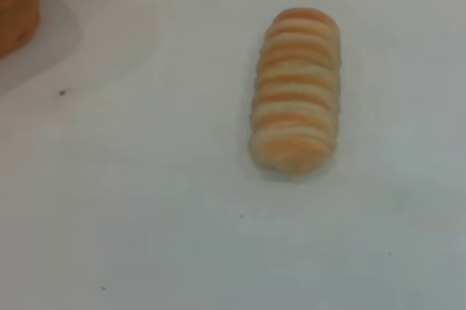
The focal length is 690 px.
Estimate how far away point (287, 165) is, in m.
0.503
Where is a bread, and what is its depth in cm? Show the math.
Position in the image: (296, 90)
Edges: (289, 175), (303, 8)
Apparent span = √((303 - 289)² + (175 - 8)²) = 168 px
True span ≈ 13.4 cm
Depth = focal length × true span / apparent span = 690 × 13.4 / 168 = 55.0 cm
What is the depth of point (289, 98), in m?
0.501
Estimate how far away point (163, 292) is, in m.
0.461
